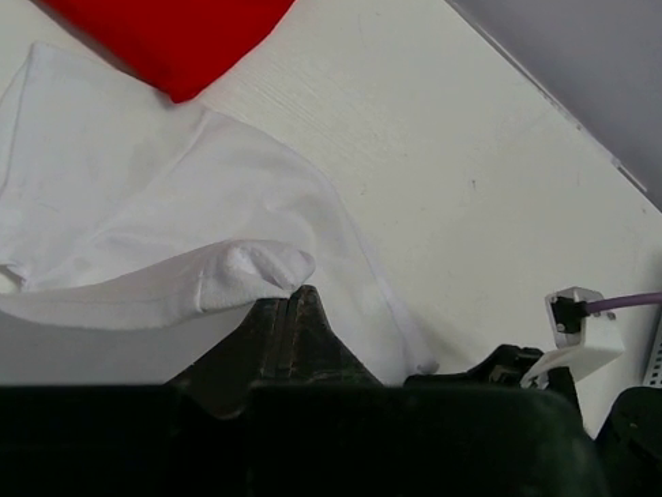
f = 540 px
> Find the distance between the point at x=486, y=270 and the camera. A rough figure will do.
55 centimeters.
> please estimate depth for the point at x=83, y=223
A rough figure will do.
36 centimeters.
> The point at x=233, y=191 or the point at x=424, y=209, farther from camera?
The point at x=424, y=209.
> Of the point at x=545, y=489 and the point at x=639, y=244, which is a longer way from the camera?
The point at x=639, y=244.
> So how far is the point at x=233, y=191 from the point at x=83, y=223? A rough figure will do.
11 centimeters.
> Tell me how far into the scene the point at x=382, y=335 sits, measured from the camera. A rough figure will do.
47 centimeters.
